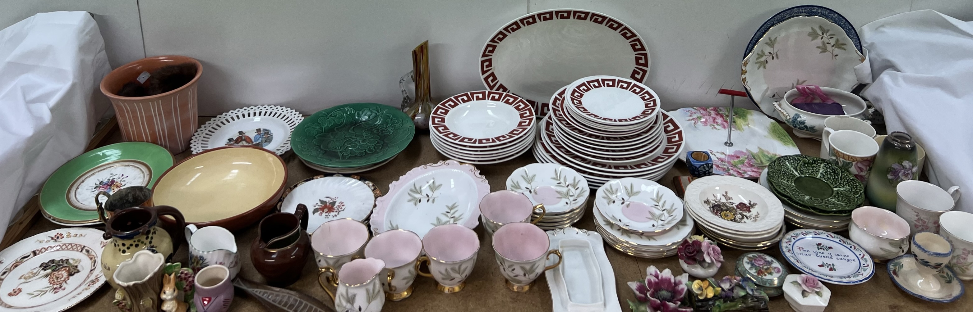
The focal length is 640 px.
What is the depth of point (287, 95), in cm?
139.2
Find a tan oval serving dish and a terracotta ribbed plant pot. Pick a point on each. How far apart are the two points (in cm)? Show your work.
Tan oval serving dish: at (224, 186), depth ≈ 116.1 cm
Terracotta ribbed plant pot: at (157, 108), depth ≈ 119.2 cm
Offset in the image plane ≈ 19.8 cm
Depth offset = 119.2 - 116.1 = 3.1 cm
Straight-line distance = sqrt(offset in the image plane^2 + depth offset^2) = sqrt(19.8^2 + 3.1^2) = 20.0 cm
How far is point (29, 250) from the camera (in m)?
1.017
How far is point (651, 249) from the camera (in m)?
1.011
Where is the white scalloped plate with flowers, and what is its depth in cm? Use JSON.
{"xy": [431, 198], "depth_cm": 113.9}
